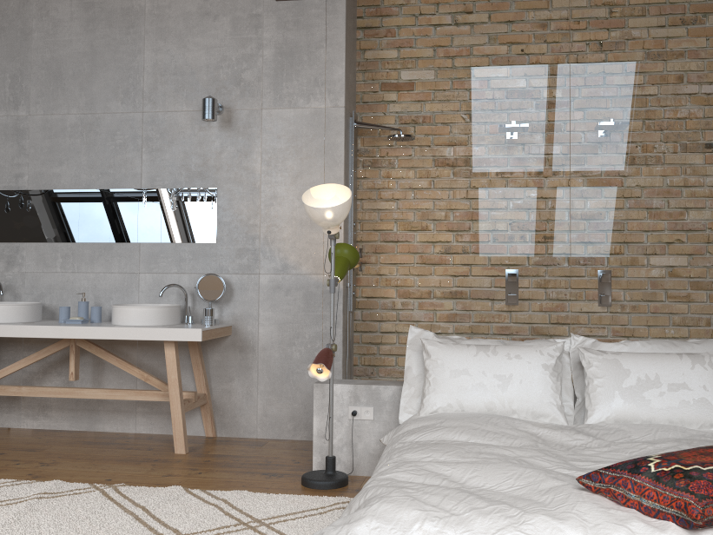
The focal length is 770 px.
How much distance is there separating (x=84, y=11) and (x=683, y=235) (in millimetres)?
4291

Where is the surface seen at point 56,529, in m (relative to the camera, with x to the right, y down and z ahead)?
(-1.26, 1.10, 3.31)

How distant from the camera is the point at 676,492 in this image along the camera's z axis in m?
2.20

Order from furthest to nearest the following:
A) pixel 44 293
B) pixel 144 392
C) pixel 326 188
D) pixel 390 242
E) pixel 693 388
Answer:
pixel 44 293 > pixel 144 392 > pixel 390 242 > pixel 326 188 > pixel 693 388

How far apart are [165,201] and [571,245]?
2.77m

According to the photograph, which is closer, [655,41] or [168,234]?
[655,41]

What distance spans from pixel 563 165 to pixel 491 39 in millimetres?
833

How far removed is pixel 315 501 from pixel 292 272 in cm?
185

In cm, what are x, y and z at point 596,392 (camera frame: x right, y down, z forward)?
(114, 60, 368)

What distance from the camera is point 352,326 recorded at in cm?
448

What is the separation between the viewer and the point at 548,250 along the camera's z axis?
4300 mm

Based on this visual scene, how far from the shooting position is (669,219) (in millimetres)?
4190

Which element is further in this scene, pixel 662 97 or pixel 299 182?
pixel 299 182

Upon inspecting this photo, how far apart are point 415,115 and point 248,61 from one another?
4.83 feet

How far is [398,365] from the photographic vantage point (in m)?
4.44

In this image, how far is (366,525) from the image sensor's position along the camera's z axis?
2259 millimetres

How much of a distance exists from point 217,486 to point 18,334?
182cm

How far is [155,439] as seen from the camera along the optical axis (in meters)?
5.16

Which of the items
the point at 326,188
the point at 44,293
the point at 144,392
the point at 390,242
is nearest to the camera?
the point at 326,188

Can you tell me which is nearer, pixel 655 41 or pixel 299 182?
pixel 655 41

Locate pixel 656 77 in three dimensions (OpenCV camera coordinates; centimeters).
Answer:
(166, -105, 421)

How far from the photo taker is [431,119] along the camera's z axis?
14.5ft

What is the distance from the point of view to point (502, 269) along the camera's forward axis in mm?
4340
